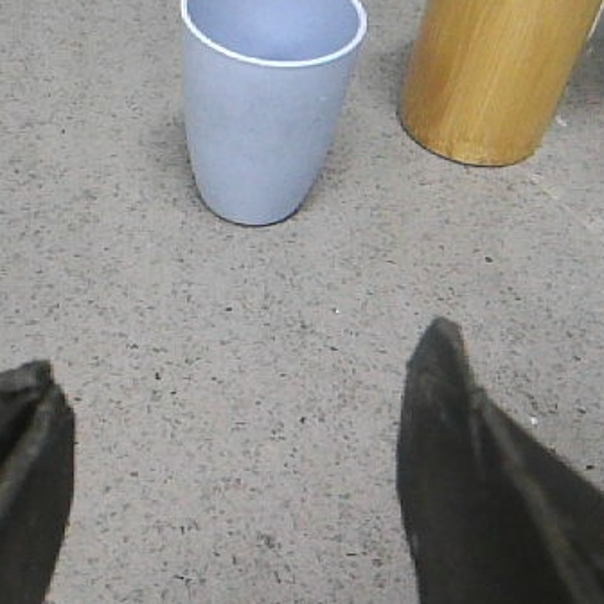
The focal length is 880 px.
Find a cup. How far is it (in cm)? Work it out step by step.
Location: (274, 31)
Endpoints: (184, 92), (346, 92)
Size in pixels = 346 − 184 = 162 px
Physical size ≈ 7.0 cm
Distance from the camera = focal length × physical size / size in pixels = 880 × 7.0 / 162 = 38.0 cm
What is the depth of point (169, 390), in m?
0.360
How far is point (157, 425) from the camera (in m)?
0.349
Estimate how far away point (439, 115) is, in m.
0.465
